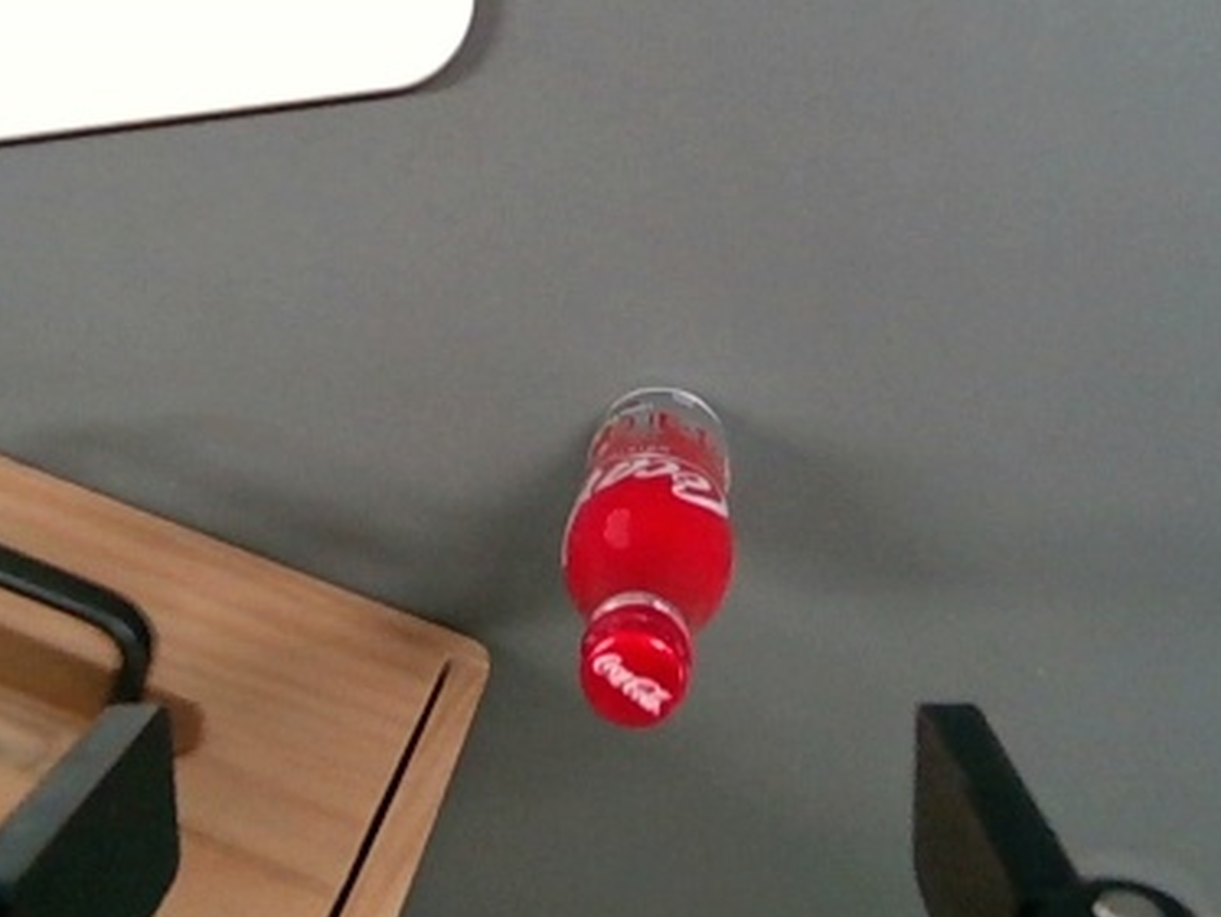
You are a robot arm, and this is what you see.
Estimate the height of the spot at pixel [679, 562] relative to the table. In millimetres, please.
134
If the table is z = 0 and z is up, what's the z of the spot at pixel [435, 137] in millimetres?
0
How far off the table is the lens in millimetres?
460
